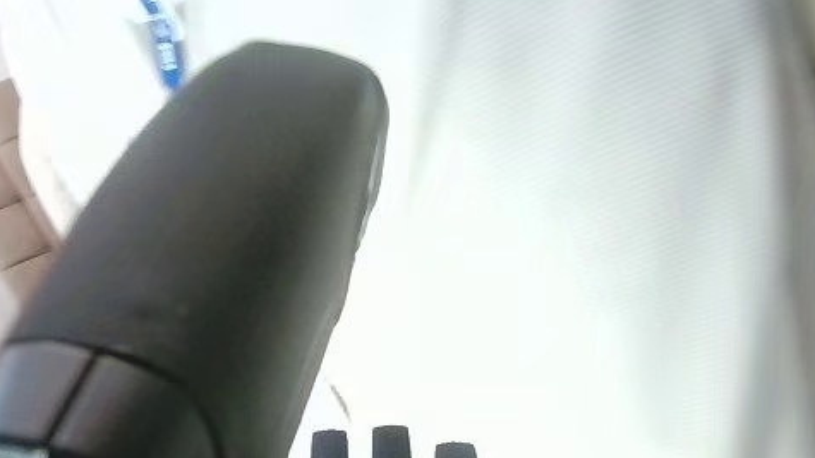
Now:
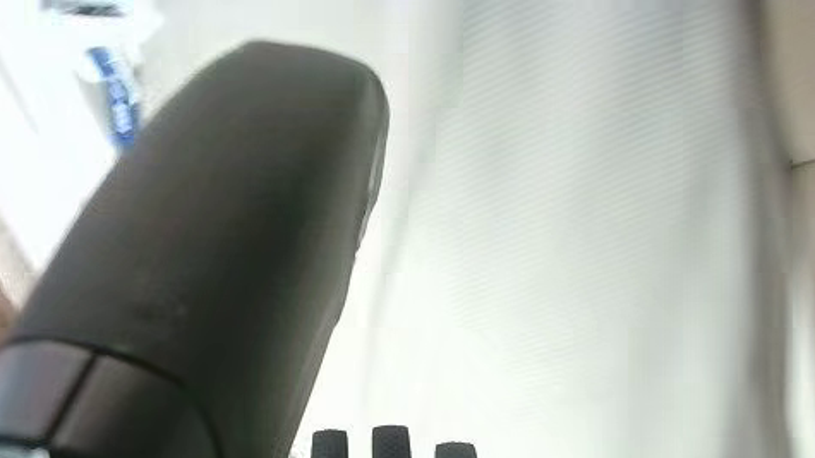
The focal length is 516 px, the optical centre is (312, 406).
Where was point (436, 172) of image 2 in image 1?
[461, 85]
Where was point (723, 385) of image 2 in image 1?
[741, 289]
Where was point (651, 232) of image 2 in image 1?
[670, 135]
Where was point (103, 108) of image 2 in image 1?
[150, 47]
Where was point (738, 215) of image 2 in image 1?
[762, 117]
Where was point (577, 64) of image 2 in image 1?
out of view
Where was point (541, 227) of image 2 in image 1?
[561, 134]
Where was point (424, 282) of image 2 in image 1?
[450, 198]
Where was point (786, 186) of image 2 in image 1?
out of view
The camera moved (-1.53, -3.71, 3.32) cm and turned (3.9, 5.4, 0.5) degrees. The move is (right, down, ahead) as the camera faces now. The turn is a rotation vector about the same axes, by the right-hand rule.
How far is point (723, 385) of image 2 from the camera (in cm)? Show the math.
Same point in image 1: (741, 289)
Lens distortion: small
Without the rotation = (741, 289) rotated by (-3.9, -5.4, -0.5) degrees = (659, 329)
Disparity in x = 659 - 723 = -64 px
Pixels from centre = 659 - 312 = 347 px
Depth = (focal length * move right - pixels from centre * move ahead) / disparity = (516 * (-1.53) - 347 * 3.32) / (-64) = (-789.48 - 1152.04) / (-64) = -1941.52 / (-64) = 30.3 cm
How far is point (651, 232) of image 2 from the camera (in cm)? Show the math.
Same point in image 1: (670, 135)
Lens distortion: small
Without the rotation = (670, 135) rotated by (-3.9, -5.4, -0.5) degrees = (591, 189)
Disparity in x = 591 - 651 = -60 px
Pixels from centre = 591 - 312 = 279 px
Depth = (focal length * move right - pixels from centre * move ahead) / disparity = (516 * (-1.53) - 279 * 3.32) / (-60) = (-789.48 - 926.28) / (-60) = -1715.76 / (-60) = 28.6 cm
